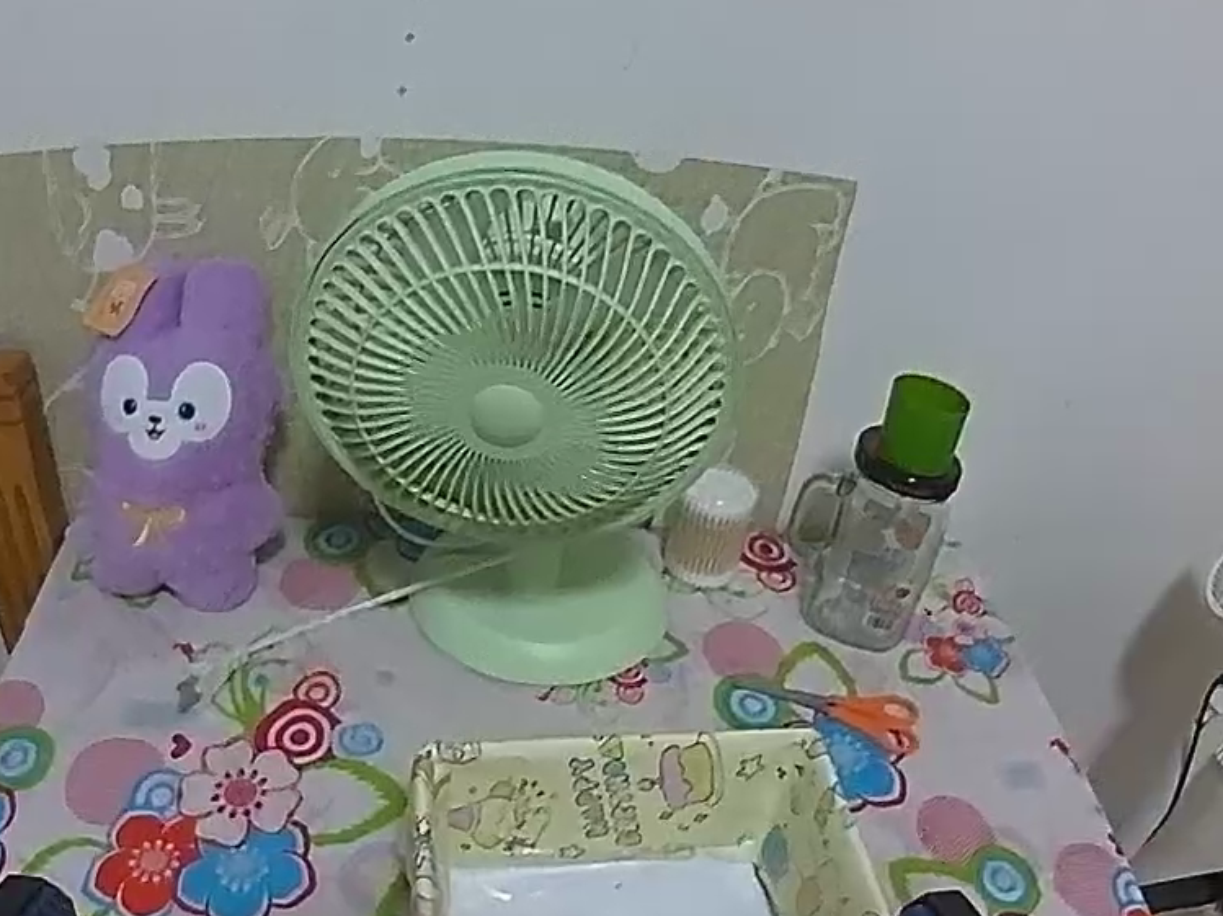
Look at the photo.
How far does the camera sit from the pale yellow storage box? Roughly is fine. Roughly 477 mm
How long do you think the purple plush is? Roughly is fine. Roughly 221 mm
